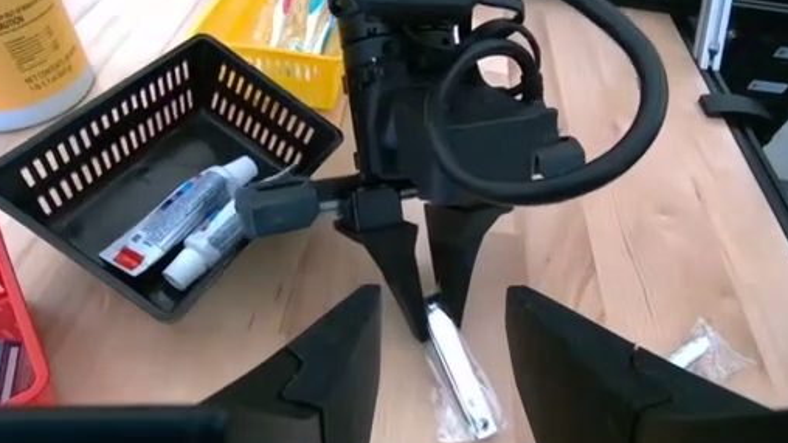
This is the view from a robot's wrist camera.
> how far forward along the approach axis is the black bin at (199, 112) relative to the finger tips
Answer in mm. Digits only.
258
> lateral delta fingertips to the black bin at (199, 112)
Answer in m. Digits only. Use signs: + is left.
0.15
